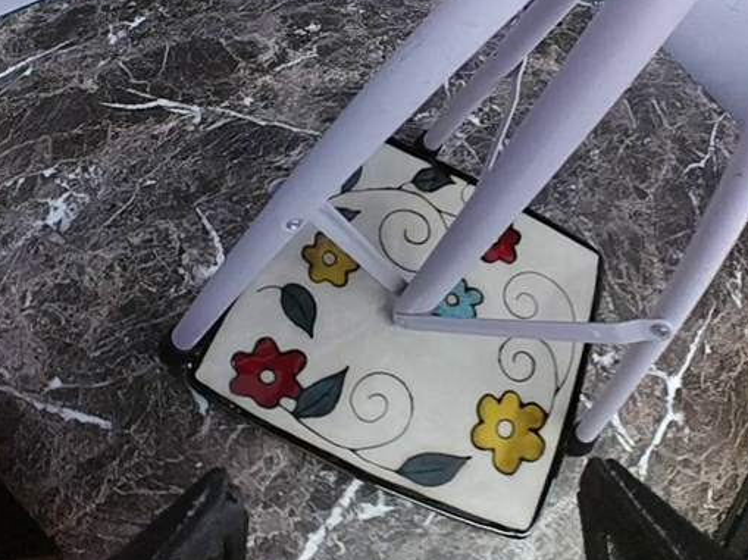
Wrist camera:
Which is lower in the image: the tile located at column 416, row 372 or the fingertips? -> the fingertips
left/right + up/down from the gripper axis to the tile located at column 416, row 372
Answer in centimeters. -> right by 0.4 cm; down by 10.2 cm
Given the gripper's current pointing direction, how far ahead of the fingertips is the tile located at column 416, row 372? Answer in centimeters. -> approximately 16.0 cm
